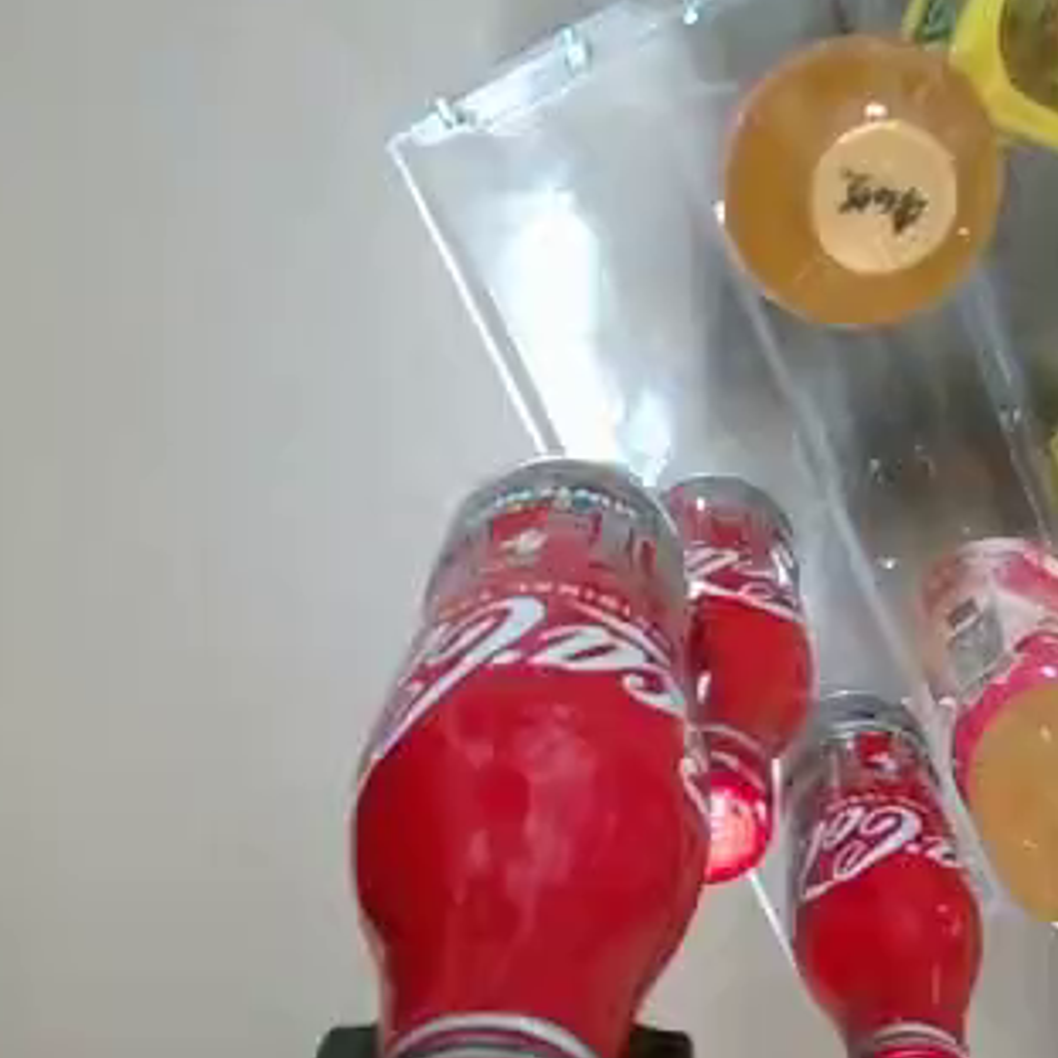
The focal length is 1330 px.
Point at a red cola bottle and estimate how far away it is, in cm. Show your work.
Location: (532, 767)
Edge pixels: (361, 909), (688, 921)
Apparent size = √((688 - 361)² + (921 - 909)²) = 327 px
Actual size ≈ 4.2 cm
Depth = focal length · actual size / apparent size = 1330 · 4.2 / 327 = 17.1 cm
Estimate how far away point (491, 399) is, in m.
0.58
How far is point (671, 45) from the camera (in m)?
0.37
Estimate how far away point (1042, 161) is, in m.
0.52
